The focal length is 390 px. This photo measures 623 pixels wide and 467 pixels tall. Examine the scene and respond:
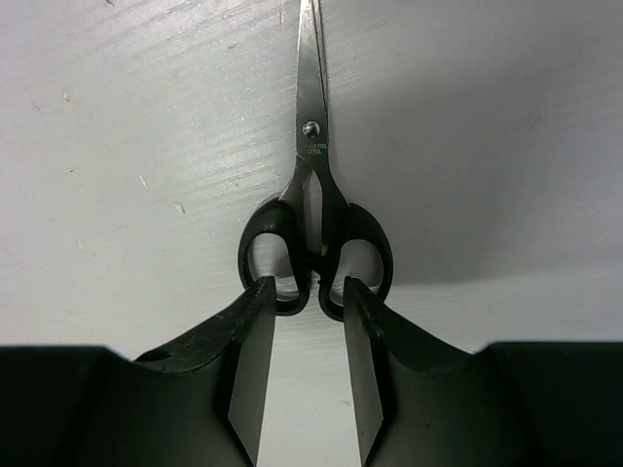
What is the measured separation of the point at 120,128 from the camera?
127 mm

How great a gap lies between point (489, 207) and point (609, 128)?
0.125 feet

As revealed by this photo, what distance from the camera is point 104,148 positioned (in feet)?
0.434

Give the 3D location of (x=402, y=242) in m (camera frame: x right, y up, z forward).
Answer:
(0.034, -0.004, 0.137)

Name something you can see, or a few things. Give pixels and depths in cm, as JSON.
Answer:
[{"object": "black-handled steel scissors", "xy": [311, 136], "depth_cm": 12.0}]

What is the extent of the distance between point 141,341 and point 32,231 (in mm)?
71

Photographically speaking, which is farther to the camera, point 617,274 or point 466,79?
point 617,274

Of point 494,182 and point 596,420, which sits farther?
point 494,182

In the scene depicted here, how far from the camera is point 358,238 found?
0.133 metres

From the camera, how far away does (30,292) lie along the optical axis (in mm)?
181

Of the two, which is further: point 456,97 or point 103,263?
point 103,263

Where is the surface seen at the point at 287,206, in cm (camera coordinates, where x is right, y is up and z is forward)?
(-0.7, 0.9, 13.4)

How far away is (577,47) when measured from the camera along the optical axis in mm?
97

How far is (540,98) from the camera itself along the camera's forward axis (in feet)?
0.344

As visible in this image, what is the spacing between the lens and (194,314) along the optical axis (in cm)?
17.4

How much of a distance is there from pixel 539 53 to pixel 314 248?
0.089 meters

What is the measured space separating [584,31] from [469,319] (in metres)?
0.103

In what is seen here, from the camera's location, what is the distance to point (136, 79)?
0.117 meters
